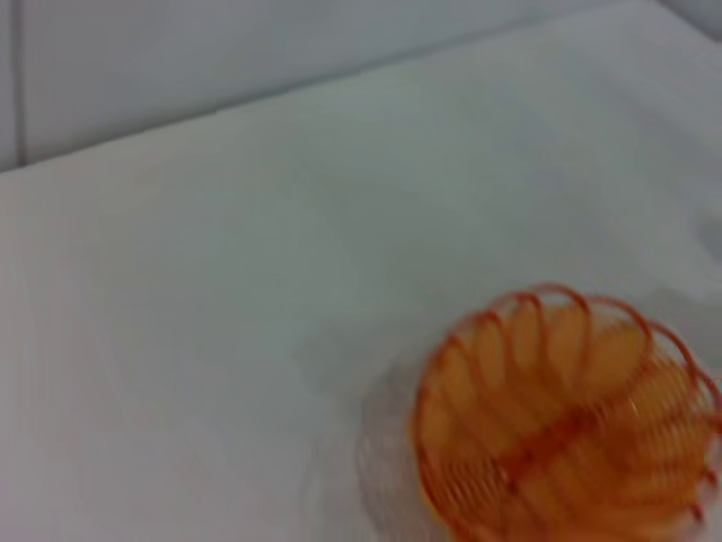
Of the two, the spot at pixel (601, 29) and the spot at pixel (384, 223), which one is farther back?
That would be the spot at pixel (601, 29).
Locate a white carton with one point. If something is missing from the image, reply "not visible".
not visible
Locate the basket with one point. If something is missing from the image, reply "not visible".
(564, 419)
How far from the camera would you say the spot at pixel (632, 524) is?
Its depth is about 307 mm.
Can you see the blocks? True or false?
False.
